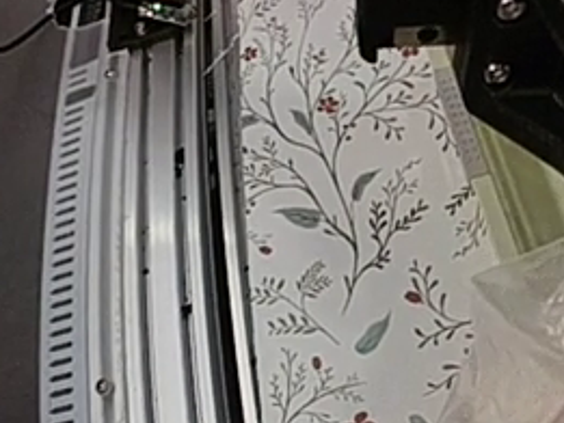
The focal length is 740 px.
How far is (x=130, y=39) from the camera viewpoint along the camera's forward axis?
24.46 inches

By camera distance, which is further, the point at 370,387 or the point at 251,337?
the point at 251,337

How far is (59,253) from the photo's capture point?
53.1cm

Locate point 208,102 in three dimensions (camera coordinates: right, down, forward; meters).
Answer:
(-0.058, -0.084, 0.567)

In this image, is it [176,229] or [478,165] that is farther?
[176,229]

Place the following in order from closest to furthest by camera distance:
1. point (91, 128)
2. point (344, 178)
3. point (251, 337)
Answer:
point (251, 337) < point (344, 178) < point (91, 128)

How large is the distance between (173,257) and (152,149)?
100 millimetres

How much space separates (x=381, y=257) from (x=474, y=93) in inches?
10.77

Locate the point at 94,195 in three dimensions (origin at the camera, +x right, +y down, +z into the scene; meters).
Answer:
(-0.143, -0.013, 0.549)

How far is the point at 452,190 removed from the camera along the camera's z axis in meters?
0.46

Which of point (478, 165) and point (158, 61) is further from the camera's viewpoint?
point (158, 61)

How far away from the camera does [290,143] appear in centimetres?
52.1

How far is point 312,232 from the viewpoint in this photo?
0.48 m

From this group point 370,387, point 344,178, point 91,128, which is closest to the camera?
point 370,387

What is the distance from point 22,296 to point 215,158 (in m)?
0.17

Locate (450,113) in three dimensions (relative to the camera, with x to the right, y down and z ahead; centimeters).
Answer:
(11.5, -6.8, 49.5)

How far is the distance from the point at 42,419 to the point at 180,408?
0.10 metres

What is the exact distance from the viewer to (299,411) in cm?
41.7

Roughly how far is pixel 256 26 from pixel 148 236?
199 millimetres

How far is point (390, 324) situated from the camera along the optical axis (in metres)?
0.43

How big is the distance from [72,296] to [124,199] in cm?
8.1

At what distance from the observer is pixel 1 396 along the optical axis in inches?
19.04

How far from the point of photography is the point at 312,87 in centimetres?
54.3
